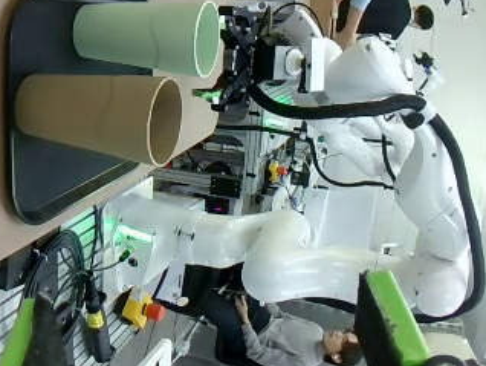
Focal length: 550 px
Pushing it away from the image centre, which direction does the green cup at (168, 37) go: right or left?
Left.
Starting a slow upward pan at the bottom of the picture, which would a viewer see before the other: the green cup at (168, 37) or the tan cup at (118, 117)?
The tan cup.
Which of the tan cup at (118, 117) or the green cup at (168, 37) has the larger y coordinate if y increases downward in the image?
The tan cup.
